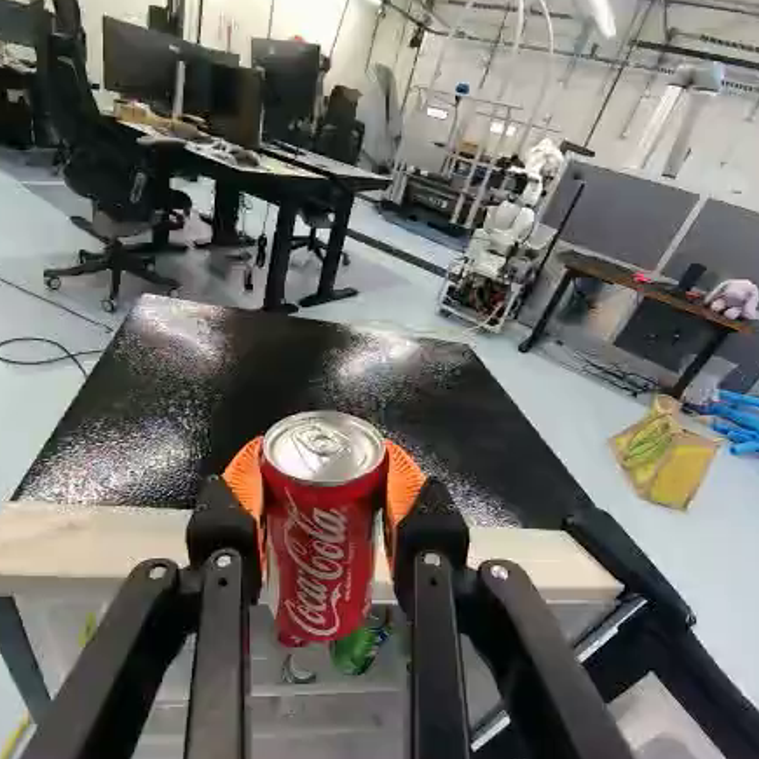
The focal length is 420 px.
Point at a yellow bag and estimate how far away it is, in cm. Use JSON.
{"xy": [663, 454], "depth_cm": 179.1}
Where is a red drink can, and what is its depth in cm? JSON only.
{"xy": [321, 454], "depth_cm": 17.8}
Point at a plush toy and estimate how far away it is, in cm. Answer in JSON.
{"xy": [733, 297], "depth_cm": 222.9}
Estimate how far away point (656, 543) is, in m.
1.591
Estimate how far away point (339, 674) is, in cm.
59.1
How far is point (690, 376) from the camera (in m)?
2.538
